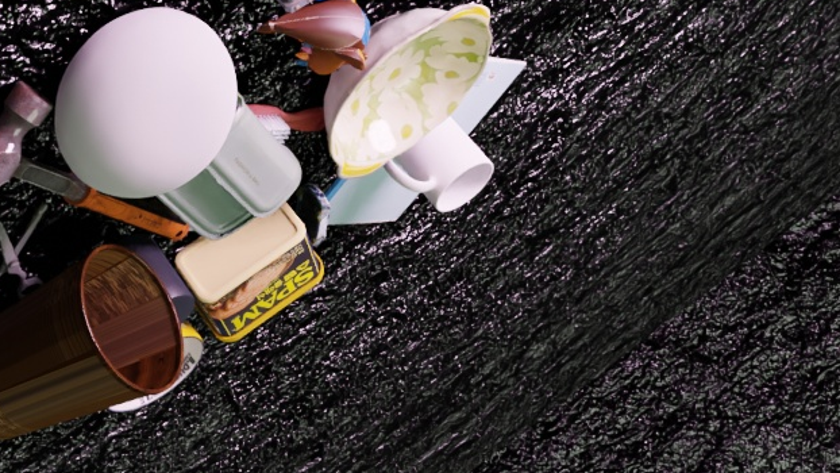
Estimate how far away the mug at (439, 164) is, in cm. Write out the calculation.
Opposite edges: (403, 186), (468, 135)
Real span ≈ 8.6 cm
Span in the image = √((468 - 403)² + (186 - 135)²) = 83 px
Focal length ≈ 1240 px
Distance from the camera = focal length · real span / span in the image = 1240 · 8.6 / 83 = 128.5 cm
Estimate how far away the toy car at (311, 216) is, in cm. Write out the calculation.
Opposite edges: (300, 187), (326, 236)
Real span ≈ 5.9 cm
Span in the image = √((326 - 300)² + (236 - 187)²) = 55 px
Distance from the camera = focal length · real span / span in the image = 1240 · 5.9 / 55 = 133.0 cm
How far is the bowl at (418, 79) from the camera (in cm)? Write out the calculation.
Opposite edges: (327, 135), (489, 11)
Real span ≈ 19.3 cm
Span in the image = √((489 - 327)² + (135 - 11)²) = 204 px
Distance from the camera = focal length · real span / span in the image = 1240 · 19.3 / 204 = 117.3 cm
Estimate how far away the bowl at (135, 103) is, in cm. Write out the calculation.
Opposite edges: (145, 8), (145, 198)
Real span ≈ 14.0 cm
Span in the image = 198 - 8 = 190 px
Distance from the camera = focal length · real span / span in the image = 1240 · 14.0 / 190 = 91.4 cm
